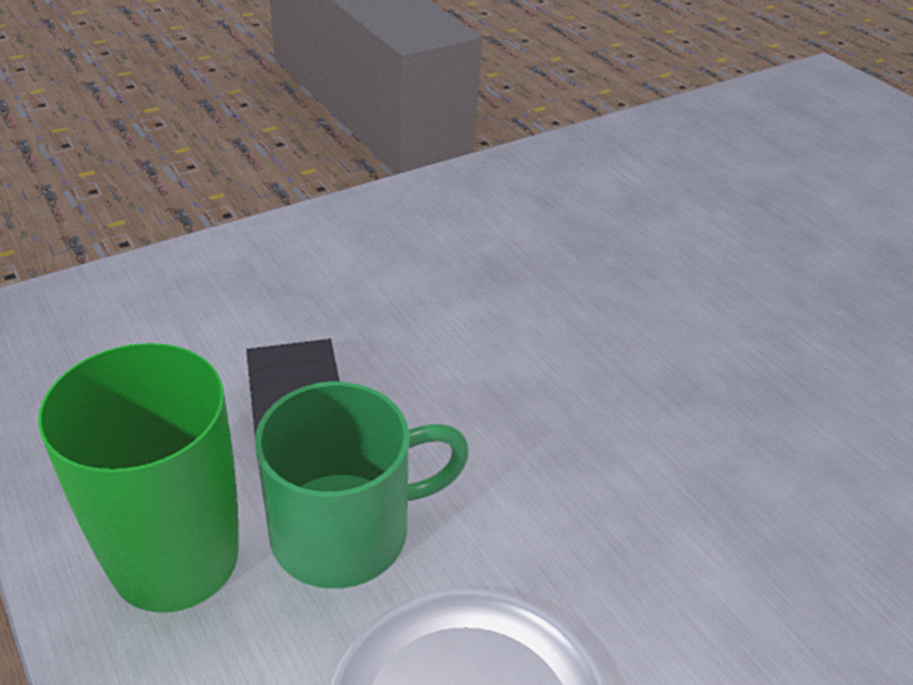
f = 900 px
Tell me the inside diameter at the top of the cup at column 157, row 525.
7.9 centimetres
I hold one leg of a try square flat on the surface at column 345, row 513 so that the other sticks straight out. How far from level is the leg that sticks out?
0 degrees
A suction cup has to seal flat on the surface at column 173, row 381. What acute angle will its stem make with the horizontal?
1 degree
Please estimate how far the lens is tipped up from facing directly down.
48 degrees
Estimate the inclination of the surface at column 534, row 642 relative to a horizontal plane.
14 degrees
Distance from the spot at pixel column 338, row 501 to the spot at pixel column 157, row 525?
8.4 centimetres
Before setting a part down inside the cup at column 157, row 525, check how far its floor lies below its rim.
11.6 centimetres
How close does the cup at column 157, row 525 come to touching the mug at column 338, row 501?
1.1 centimetres
